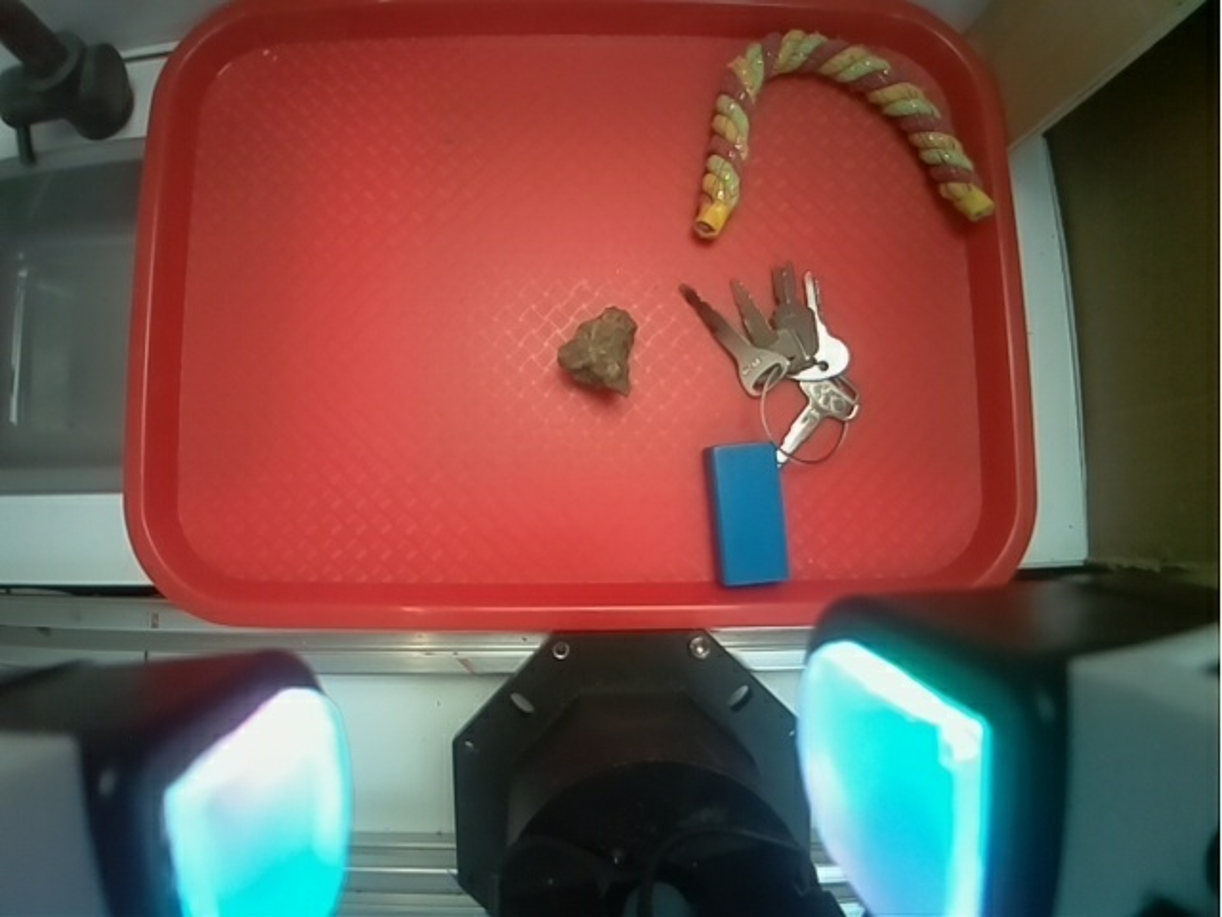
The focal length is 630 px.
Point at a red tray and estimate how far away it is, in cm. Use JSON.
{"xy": [382, 574], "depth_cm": 28.2}
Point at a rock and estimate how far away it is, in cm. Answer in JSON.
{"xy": [600, 350], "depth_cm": 25.9}
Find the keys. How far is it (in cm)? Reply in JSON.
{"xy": [779, 344], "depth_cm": 28.2}
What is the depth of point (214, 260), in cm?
28.9
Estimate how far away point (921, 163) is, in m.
0.30
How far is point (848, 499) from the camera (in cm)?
28.9
